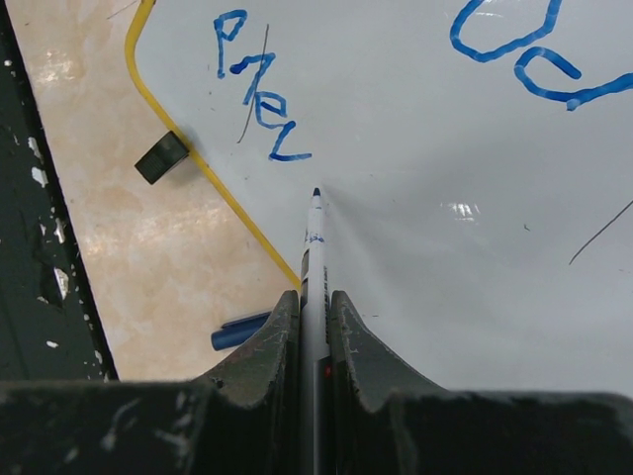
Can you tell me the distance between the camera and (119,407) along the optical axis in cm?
3.2

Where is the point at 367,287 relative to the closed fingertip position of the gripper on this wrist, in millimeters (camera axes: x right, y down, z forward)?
(23, 2, 56)

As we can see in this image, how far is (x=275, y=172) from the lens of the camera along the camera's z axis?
20.0cm

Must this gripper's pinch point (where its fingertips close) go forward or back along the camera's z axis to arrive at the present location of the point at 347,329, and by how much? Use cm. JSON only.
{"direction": "back", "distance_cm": 5.0}

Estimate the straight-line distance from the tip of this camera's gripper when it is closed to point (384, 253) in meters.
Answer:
0.052

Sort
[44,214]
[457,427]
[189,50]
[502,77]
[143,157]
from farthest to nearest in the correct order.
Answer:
[44,214]
[143,157]
[189,50]
[502,77]
[457,427]

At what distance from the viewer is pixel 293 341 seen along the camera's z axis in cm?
9.4

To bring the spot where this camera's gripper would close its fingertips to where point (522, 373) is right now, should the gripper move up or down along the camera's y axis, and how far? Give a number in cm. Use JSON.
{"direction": "down", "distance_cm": 3.8}

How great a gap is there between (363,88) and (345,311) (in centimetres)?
8.7

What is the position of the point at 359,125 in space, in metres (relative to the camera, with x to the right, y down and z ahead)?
(0.017, -0.043, 0.165)

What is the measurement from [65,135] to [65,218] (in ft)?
0.154

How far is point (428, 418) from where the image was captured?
3.1 centimetres

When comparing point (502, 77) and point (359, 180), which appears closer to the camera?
point (502, 77)

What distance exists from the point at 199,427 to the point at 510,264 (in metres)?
0.153

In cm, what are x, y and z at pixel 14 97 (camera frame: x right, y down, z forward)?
(-16.8, -7.8, 24.1)

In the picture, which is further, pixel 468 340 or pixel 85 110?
pixel 85 110

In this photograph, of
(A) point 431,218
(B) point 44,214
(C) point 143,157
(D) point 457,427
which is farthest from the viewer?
(B) point 44,214

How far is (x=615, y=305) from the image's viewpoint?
14.6 centimetres

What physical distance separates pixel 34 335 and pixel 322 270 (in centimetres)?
19.6

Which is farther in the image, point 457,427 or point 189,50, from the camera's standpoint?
point 189,50

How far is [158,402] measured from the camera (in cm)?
3.3

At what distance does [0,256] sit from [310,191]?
18.4cm

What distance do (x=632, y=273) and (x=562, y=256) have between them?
2.2 centimetres

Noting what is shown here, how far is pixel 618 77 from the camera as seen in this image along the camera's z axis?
4.52 inches

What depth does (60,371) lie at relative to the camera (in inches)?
9.78

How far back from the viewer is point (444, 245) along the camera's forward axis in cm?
17.2

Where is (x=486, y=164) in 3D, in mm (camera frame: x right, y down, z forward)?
(59, -25, 146)
